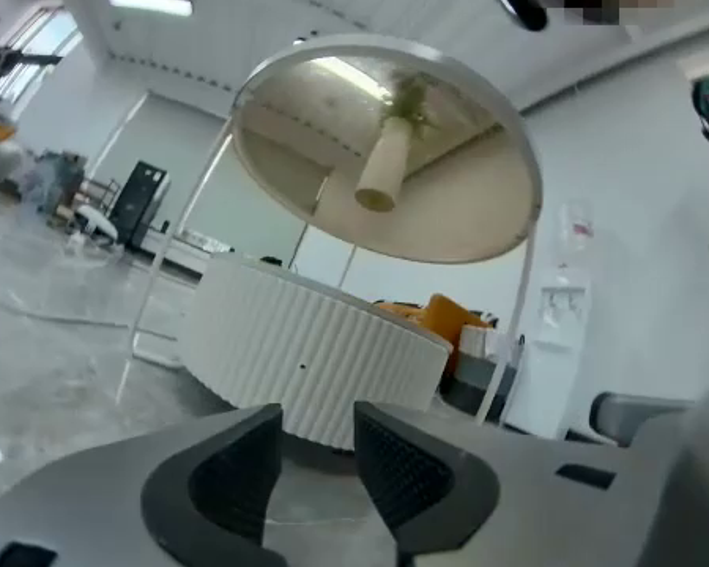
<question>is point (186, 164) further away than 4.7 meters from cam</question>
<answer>No.</answer>
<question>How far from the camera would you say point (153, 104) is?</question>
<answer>Roughly 236.9 centimeters from the viewpoint.</answer>
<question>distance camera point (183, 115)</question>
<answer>I'd estimate 262.6 centimeters.</answer>
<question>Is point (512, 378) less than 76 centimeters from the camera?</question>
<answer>No.</answer>
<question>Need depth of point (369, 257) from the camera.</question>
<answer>Looks like 360.3 centimeters.</answer>
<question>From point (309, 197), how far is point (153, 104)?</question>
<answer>About 436.6 centimeters.</answer>
